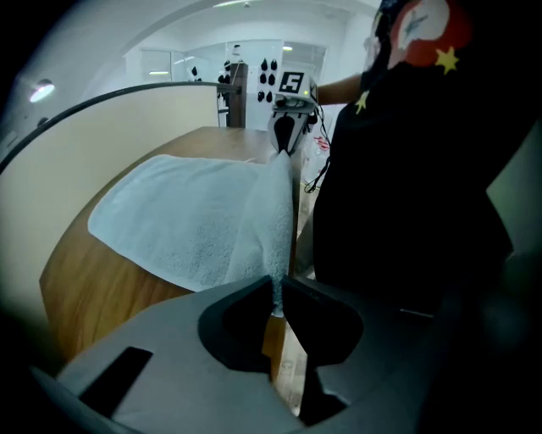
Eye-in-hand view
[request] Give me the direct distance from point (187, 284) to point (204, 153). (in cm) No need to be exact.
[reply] That's roughly 39 cm.
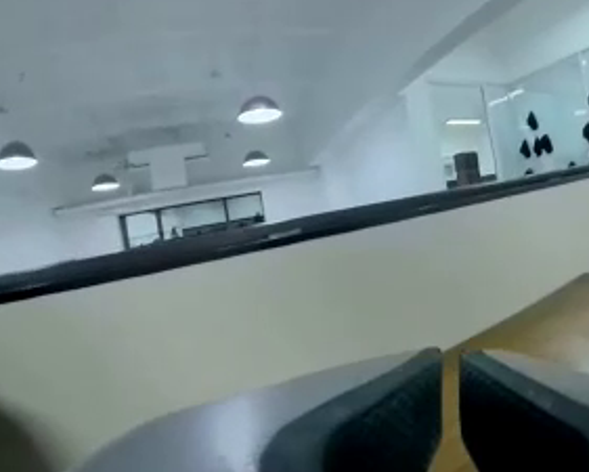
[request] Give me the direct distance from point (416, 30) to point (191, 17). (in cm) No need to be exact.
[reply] That's roughly 244 cm.
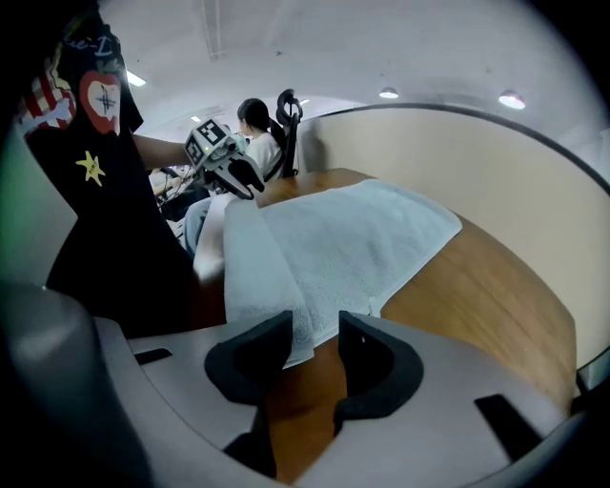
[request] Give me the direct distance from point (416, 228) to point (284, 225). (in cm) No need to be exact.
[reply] That's roughly 25 cm.
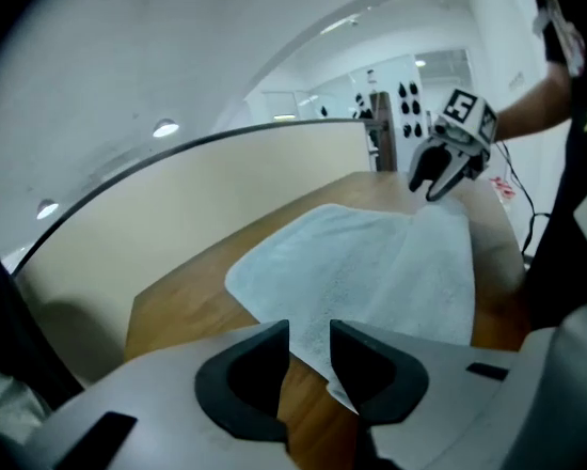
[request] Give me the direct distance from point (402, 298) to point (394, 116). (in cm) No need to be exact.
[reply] That's roughly 343 cm.
